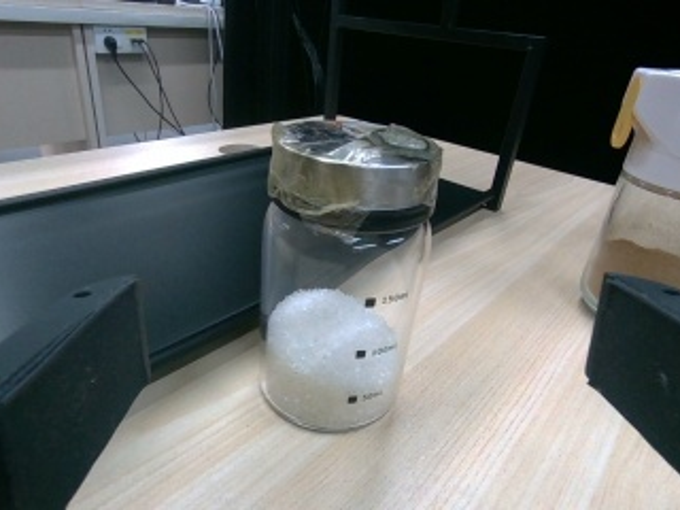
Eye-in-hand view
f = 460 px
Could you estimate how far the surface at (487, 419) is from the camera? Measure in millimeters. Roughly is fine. 184 millimeters
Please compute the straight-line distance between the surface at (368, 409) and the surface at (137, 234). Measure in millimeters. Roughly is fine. 196 millimeters
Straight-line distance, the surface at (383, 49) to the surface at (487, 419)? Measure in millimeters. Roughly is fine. 1034 millimeters
